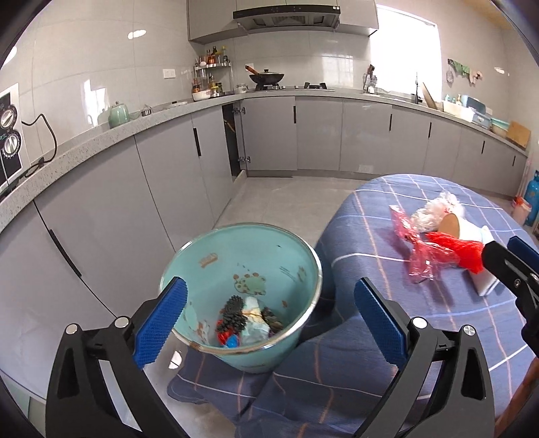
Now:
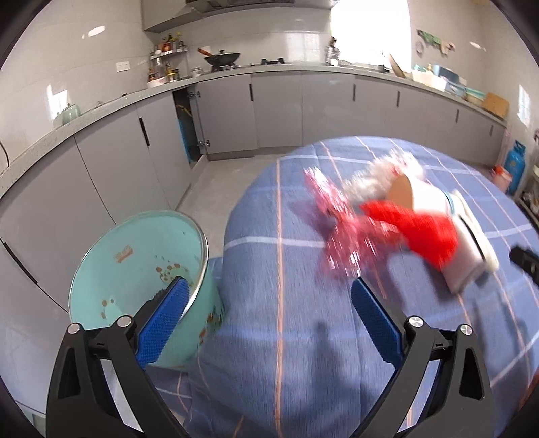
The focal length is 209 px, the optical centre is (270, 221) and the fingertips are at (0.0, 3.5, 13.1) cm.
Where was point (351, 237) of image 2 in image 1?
[424, 255]
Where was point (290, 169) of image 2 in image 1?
[368, 202]
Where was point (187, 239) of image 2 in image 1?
[279, 251]
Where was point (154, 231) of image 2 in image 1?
[246, 241]
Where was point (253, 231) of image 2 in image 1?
[358, 249]
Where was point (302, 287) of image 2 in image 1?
[396, 288]
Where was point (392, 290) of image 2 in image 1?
[445, 292]
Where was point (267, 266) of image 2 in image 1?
[374, 273]
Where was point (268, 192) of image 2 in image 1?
[358, 219]
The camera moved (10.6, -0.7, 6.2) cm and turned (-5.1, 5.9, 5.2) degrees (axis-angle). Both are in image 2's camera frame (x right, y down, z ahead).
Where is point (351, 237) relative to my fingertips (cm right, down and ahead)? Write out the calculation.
In image 1: (424, 255)
Lens distortion: too large to triangulate
Estimated depth ≈ 16.7 cm
Right of the camera ≈ 6.9 cm
Down from the camera ≈ 1.3 cm
Offset = (right, down, depth) - fingertips = (6.9, 1.3, 16.7) - (0.0, 3.5, 13.1) = (6.9, -2.2, 3.6) cm
Would closing now pinch that exact spot? no
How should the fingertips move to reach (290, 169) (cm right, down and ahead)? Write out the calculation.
In image 1: (368, 202)
Lens distortion: too large to triangulate
Estimated depth ≈ 30.0 cm
Right of the camera ≈ 3.1 cm
Down from the camera ≈ -7.6 cm
Offset = (right, down, depth) - fingertips = (3.1, -7.6, 30.0) - (0.0, 3.5, 13.1) = (3.1, -11.1, 16.9) cm
Would closing now pinch that exact spot? no
